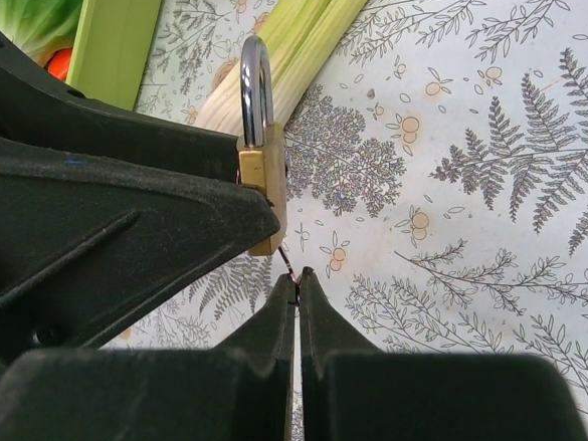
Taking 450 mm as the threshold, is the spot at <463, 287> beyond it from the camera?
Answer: no
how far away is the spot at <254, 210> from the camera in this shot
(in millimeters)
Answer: 102 mm
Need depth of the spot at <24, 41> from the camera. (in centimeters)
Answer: 39.9 cm
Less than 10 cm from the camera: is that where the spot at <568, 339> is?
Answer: no
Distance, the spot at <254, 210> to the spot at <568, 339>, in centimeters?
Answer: 17.8 cm
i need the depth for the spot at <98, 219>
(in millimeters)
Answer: 100 mm
